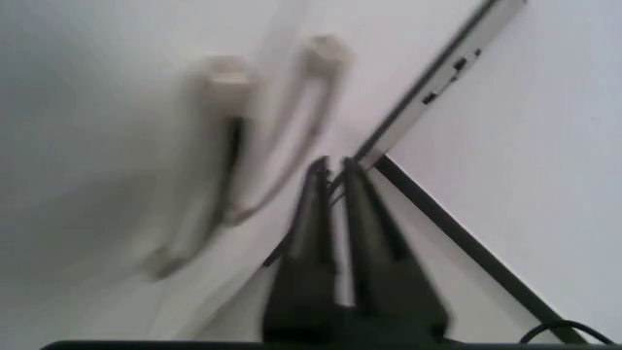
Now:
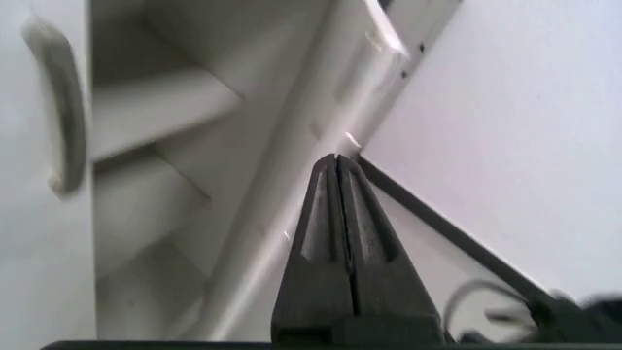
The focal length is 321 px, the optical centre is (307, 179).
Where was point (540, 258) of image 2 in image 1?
[562, 283]
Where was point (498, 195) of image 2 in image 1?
[527, 215]
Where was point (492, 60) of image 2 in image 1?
[548, 70]
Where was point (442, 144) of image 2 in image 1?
[476, 154]
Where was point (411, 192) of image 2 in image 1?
[434, 200]
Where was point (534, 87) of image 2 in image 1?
[590, 105]
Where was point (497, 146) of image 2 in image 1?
[536, 163]
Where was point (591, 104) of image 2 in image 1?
out of view
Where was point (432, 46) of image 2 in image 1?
[484, 47]
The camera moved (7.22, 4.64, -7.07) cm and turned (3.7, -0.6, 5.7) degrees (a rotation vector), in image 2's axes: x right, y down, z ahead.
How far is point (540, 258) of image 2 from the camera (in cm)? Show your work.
Same point in image 1: (562, 283)
Lens distortion: small
Without the rotation = (562, 283) rotated by (-3.7, 0.6, -5.7) degrees = (583, 280)
Parallax in x = 583 - 540 = 43 px
Pixels from centre = 583 - 307 = 276 px
Depth = (focal length * move right - pixels from centre * move ahead) / parallax = (321 * 7.22 - 276 * (-7.07)) / 43 = (2317.62 - (-1951.32)) / 43 = 4268.94 / 43 = 99.3 cm
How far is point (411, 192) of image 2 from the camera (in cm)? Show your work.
Same point in image 1: (434, 200)
Lens distortion: small
Without the rotation = (434, 200) rotated by (-3.7, 0.6, -5.7) degrees = (441, 208)
Parallax in x = 441 - 411 = 30 px
Pixels from centre = 441 - 307 = 134 px
Depth = (focal length * move right - pixels from centre * move ahead) / parallax = (321 * 7.22 - 134 * (-7.07)) / 30 = (2317.62 - (-947.38)) / 30 = 3265 / 30 = 108.8 cm
